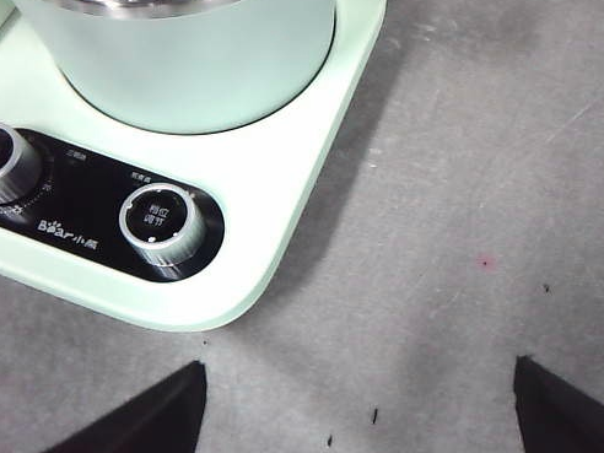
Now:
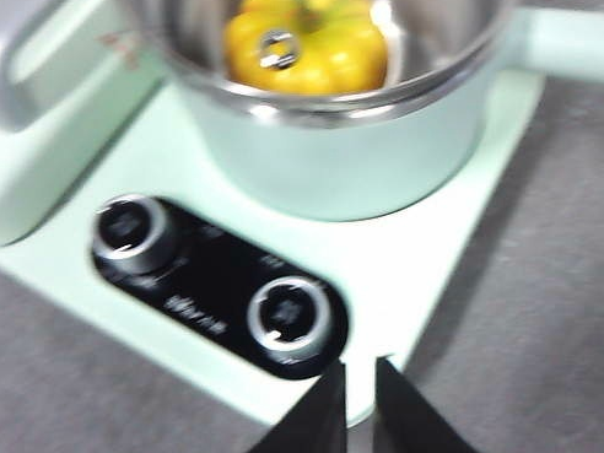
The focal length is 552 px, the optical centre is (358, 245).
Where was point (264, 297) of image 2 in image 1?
[133, 204]
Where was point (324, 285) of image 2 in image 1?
[192, 189]
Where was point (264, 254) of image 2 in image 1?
[129, 171]
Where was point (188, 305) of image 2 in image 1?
[57, 227]
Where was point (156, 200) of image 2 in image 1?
[13, 132]
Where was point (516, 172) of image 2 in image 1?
[376, 86]
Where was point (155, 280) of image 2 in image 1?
[21, 208]
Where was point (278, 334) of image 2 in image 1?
[151, 239]
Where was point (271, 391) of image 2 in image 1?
[151, 294]
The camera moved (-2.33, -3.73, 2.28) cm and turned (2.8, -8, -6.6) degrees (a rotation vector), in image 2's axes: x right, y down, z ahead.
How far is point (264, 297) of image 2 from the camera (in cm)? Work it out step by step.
Same point in image 1: (133, 204)
Lens distortion: small
Corrected for the turn = (133, 204) rotated by (-2.8, 8, 6.6) degrees = (223, 212)
Shift in y = 212 - 297 = -85 px
Pixels from centre = 212 - 245 = -33 px
Depth = (focal length * move down - pixels from centre * move ahead) / shift = (552 * (-3.73) - (-33) * 2.28) / (-85) = (-2058.96 - (-75.24)) / (-85) = -1983.72 / (-85) = 23.3 cm
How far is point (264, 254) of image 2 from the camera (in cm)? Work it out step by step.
Same point in image 1: (129, 171)
Lens distortion: small
Corrected for the turn = (129, 171) rotated by (-2.8, 8, 6.6) degrees = (224, 181)
Shift in y = 181 - 254 = -73 px
Pixels from centre = 181 - 245 = -64 px
Depth = (focal length * move down - pixels from centre * move ahead) / shift = (552 * (-3.73) - (-64) * 2.28) / (-73) = (-2058.96 - (-145.92)) / (-73) = -1913.04 / (-73) = 26.2 cm
